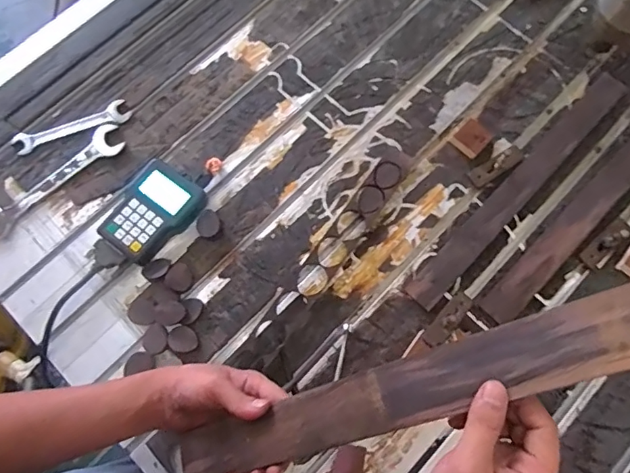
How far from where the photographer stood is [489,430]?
320 mm

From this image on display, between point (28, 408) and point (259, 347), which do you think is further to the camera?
point (259, 347)

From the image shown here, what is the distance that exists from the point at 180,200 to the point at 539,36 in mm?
688

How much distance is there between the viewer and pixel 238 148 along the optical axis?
32.10 inches

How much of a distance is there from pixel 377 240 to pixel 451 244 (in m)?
0.11

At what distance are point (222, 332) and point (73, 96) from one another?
489 mm

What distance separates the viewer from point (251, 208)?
784 millimetres

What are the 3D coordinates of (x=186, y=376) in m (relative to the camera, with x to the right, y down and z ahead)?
(-0.121, 0.132, 0.466)

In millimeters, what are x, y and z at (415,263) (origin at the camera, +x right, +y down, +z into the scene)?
(154, 42, 760)

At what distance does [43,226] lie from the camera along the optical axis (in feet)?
2.55

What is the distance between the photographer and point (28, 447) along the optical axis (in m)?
0.44

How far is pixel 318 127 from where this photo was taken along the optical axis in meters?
0.82

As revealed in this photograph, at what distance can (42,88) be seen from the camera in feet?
2.80

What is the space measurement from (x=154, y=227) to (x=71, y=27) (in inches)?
17.96

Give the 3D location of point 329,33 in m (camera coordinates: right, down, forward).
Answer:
(0.026, -0.362, 0.880)

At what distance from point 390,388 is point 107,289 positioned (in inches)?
20.84

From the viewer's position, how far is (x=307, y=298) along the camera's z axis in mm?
735

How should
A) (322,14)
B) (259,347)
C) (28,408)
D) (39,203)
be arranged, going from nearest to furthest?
1. (28,408)
2. (259,347)
3. (39,203)
4. (322,14)

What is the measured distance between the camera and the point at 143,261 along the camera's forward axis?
76.0 cm

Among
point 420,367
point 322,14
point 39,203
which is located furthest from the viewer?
point 322,14

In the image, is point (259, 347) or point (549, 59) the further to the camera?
point (549, 59)

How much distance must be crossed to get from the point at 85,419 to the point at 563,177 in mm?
751

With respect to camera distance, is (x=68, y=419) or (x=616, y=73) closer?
(x=68, y=419)
